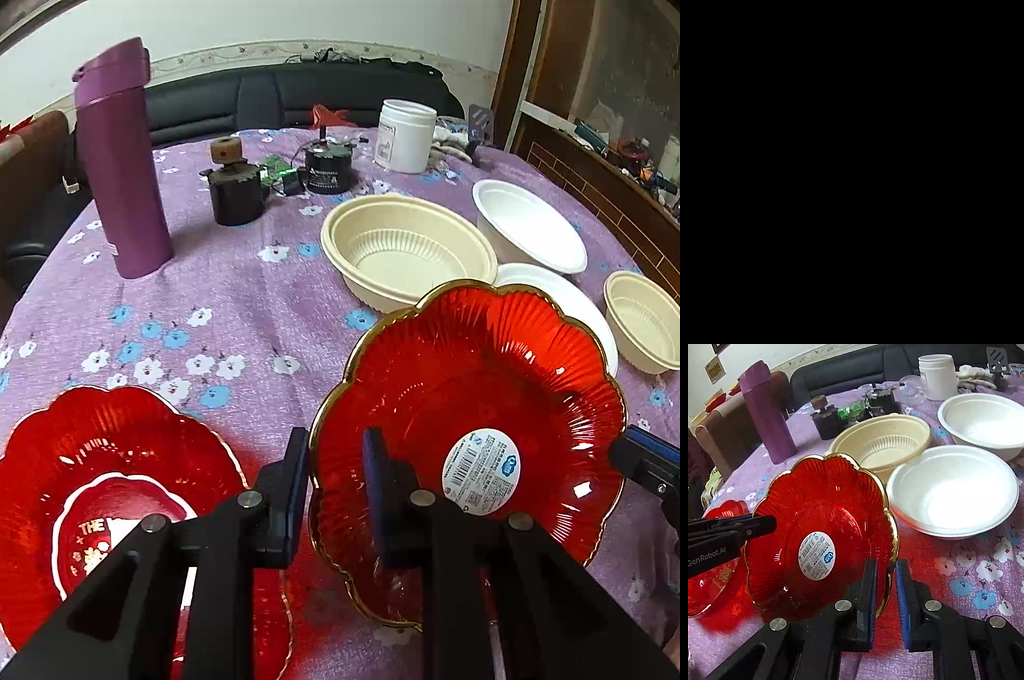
Q1. Less than 10cm from the camera: is that where the white sticker @ (819,536) is?
[A] No [B] Yes
A1. A

Q2. dist the surface at (850,538) to the surface at (944,442)?
[A] 21.8cm [B] 36.3cm [C] 13.1cm [D] 7.9cm
A2. A

Q3. the depth at the surface at (944,442)?
[A] 14.7cm [B] 7.6cm [C] 28.6cm [D] 3.9cm
A3. C

Q4. What is the direct line distance between the white sticker @ (819,536) and the surface at (875,405)?
[A] 49.7cm [B] 34.5cm
A4. B

Q5. How far would I have to move to get from the surface at (860,553) to the surface at (949,374) in a straight line?
[A] 14.7cm [B] 45.1cm [C] 25.7cm
A5. B

Q6. Do you think the surface at (875,405) or the surface at (860,553) is closer to the camera?
[A] the surface at (875,405) [B] the surface at (860,553)
A6. B

